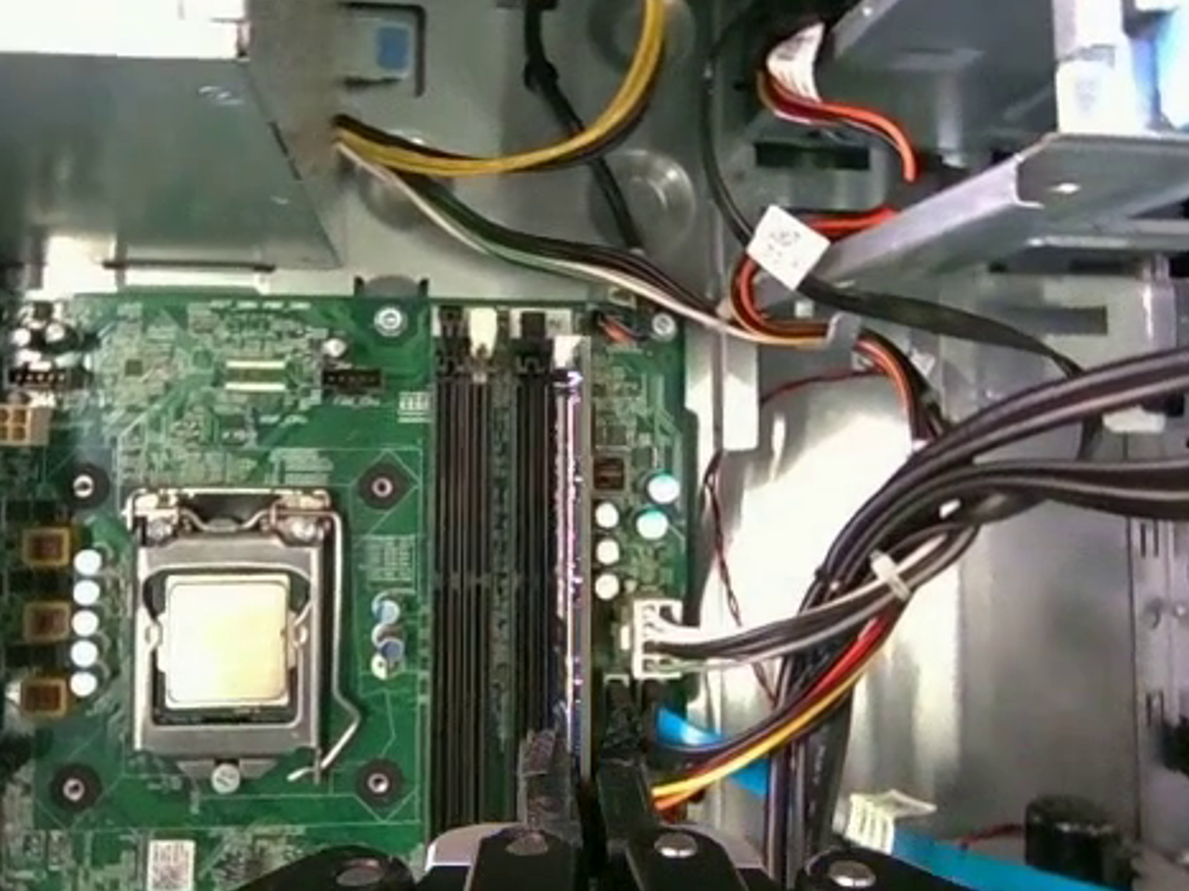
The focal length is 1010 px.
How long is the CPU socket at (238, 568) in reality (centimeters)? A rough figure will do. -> That's around 7cm.
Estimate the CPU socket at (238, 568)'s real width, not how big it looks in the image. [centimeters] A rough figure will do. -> The CPU socket at (238, 568): about 5cm.
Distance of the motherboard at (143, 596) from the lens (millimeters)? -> Its depth is about 248mm.
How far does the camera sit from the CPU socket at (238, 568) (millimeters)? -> 253mm or so.
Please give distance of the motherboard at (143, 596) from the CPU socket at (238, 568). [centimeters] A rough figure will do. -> My estimate is 2cm.
